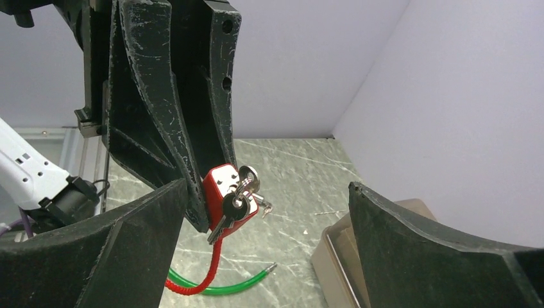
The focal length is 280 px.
(1) Figure out whether the key @ (235, 208) lies left or right of the hand.
Solution: I'm going with left.
(2) Please check if the fingers are aligned to the lock within 1 cm.
Solution: nope
(3) camera to the lock distance pls
Solution: I'd estimate 15.1 cm.
